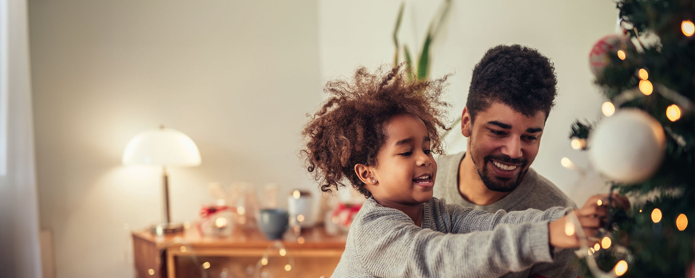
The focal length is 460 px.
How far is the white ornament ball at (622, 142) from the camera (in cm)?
48.1
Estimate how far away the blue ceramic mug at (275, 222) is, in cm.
214.6
